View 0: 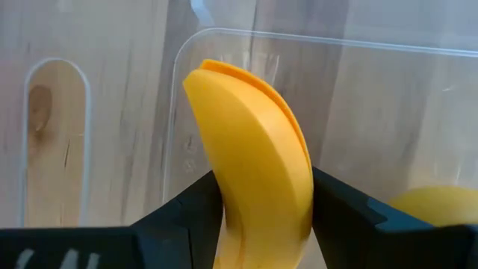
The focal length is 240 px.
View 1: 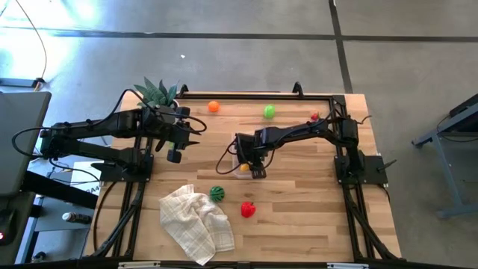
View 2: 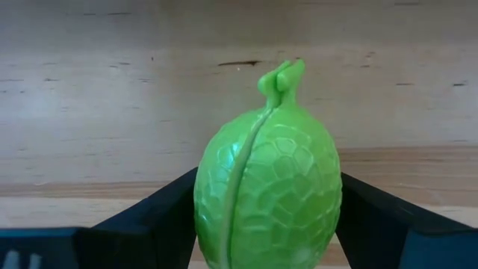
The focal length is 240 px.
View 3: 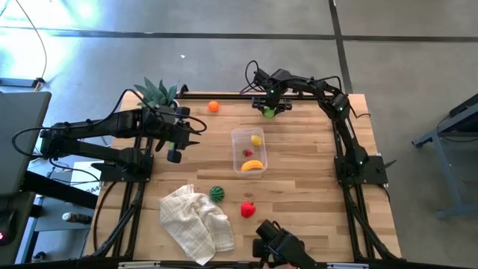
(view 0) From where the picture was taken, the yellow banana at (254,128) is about 3.1 in away.
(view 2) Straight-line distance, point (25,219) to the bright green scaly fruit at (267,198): 6.1 in.
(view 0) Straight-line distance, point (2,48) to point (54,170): 2.8 in.
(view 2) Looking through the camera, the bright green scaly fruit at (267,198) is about 2.7 in away.
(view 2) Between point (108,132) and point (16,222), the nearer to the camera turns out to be point (108,132).
